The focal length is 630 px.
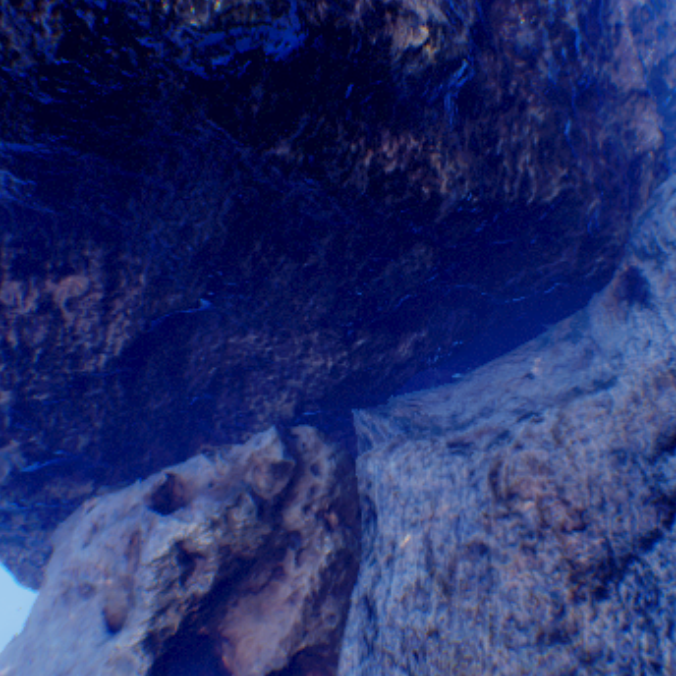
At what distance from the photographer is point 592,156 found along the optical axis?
432cm

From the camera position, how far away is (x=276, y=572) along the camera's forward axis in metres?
4.34

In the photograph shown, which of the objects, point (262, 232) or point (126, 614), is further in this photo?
point (126, 614)

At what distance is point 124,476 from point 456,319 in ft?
9.73

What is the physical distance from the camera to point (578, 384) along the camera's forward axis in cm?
434

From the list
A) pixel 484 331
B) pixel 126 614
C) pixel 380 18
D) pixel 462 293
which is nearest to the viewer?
pixel 380 18

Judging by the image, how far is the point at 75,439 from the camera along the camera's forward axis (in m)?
4.70

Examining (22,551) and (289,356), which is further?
(22,551)

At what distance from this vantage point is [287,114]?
2.98 meters

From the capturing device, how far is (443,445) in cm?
443

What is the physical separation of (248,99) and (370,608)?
2.97m

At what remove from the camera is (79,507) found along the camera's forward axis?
16.5ft

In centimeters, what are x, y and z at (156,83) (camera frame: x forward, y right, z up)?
(270, -74, 106)

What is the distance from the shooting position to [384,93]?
3179 mm

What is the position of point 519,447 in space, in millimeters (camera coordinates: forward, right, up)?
(3911, 1171, -695)

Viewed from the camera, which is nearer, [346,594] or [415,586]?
[415,586]

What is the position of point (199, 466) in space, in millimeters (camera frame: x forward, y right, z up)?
(4587, -953, -910)

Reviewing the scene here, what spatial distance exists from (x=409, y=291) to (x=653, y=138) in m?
2.41

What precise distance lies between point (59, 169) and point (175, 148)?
549 mm

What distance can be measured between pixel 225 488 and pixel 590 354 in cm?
285

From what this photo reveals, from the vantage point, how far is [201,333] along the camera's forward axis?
15.0 feet

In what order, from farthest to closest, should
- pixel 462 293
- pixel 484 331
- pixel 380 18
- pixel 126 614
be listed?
1. pixel 484 331
2. pixel 462 293
3. pixel 126 614
4. pixel 380 18

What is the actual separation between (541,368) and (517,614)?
7.95ft
